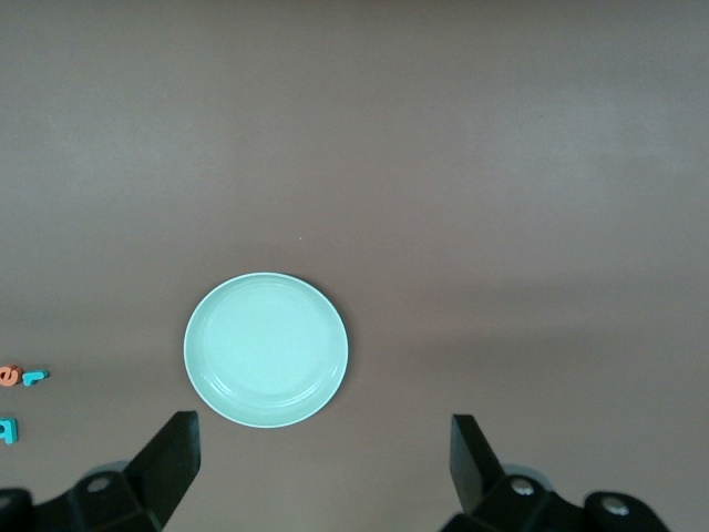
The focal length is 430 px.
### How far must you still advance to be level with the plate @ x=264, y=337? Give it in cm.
about 37.4cm

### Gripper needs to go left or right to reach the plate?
left

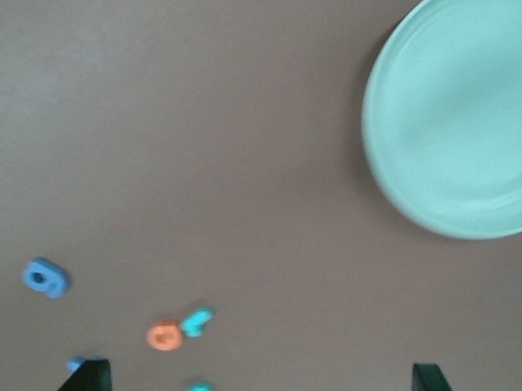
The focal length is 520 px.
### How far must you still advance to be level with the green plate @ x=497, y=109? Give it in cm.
about 24.5cm

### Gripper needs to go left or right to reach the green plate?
right

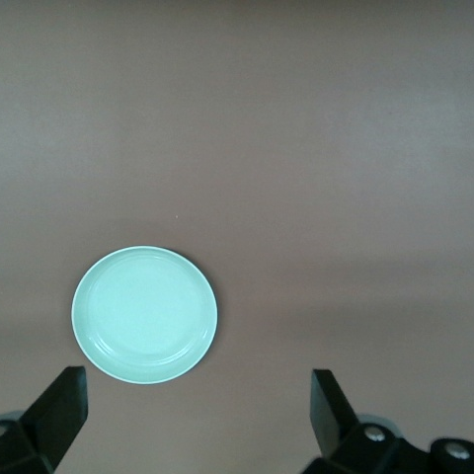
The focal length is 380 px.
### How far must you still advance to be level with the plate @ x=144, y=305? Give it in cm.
about 37.8cm

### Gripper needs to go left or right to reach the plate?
left

